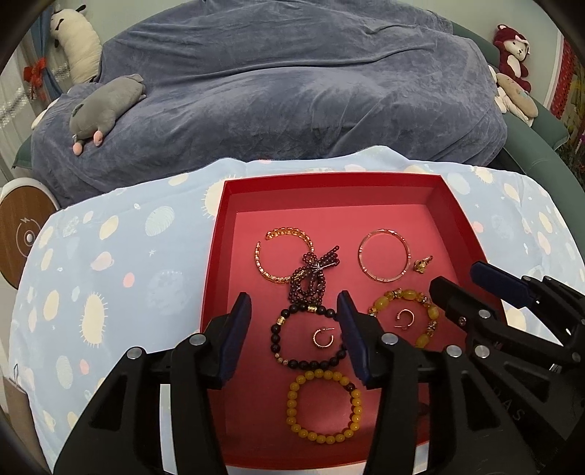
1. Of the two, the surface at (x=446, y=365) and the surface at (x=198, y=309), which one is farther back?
The surface at (x=198, y=309) is farther.
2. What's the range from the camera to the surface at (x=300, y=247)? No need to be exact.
Roughly 22 centimeters.
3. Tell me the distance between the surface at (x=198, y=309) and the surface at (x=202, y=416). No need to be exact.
Best guess: 16 centimeters.
